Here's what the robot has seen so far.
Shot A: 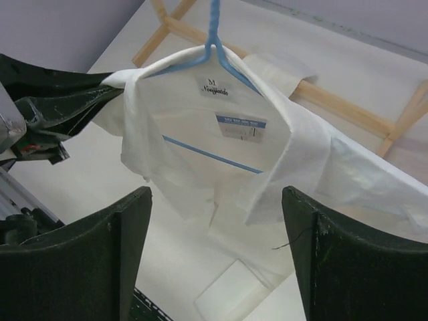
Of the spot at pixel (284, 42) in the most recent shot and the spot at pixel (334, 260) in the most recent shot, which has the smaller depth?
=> It looks like the spot at pixel (334, 260) in the most recent shot is nearer.
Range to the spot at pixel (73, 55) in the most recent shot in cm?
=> Its depth is about 69.5 cm.
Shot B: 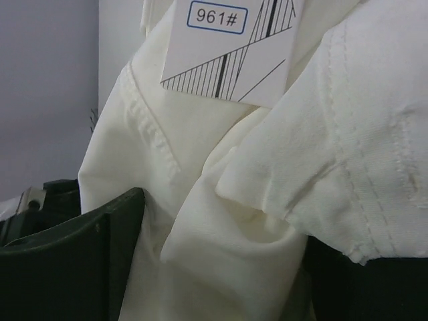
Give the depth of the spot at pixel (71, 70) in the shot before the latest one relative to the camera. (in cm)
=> Roughly 71.2 cm.
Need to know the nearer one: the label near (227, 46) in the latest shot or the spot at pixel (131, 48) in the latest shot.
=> The label near (227, 46) in the latest shot is nearer the lens.
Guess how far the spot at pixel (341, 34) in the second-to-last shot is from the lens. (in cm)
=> Close to 59.9 cm.
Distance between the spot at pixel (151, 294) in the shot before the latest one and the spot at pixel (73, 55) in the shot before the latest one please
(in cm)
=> They're about 63.1 cm apart.
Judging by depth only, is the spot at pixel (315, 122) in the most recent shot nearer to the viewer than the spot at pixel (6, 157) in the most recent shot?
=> Yes.
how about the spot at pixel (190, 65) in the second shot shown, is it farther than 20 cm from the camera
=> No.
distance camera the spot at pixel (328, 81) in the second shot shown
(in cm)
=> The camera is 6.9 cm from the spot at pixel (328, 81) in the second shot shown.
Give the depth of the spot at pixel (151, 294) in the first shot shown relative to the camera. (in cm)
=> Roughly 50.8 cm from the viewpoint.
